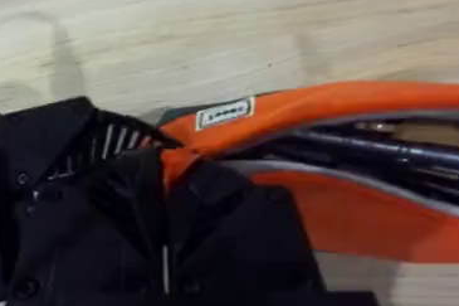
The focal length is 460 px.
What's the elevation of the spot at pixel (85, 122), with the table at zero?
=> 111 mm
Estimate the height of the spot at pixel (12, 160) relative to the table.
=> 123 mm
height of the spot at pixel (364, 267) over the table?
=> 0 mm
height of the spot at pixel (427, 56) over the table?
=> 0 mm
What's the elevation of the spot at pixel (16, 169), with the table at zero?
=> 123 mm
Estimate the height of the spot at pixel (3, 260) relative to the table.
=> 133 mm
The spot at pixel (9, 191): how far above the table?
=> 123 mm
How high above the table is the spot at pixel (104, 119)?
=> 102 mm
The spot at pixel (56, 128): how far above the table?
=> 116 mm
